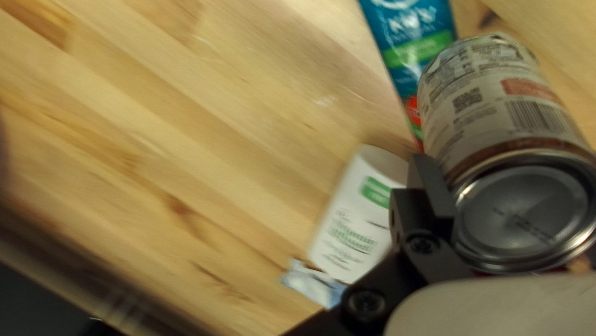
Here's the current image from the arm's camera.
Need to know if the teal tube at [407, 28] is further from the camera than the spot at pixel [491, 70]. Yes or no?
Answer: yes
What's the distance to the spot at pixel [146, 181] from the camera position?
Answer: 0.408 metres
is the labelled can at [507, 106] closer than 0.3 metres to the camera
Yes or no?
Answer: yes
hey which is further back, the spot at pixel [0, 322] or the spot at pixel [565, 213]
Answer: the spot at pixel [0, 322]
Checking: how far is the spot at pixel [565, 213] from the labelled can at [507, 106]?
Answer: 0.038 metres
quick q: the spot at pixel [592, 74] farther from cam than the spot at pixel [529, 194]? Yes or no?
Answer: yes
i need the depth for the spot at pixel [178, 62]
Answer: 0.323 metres
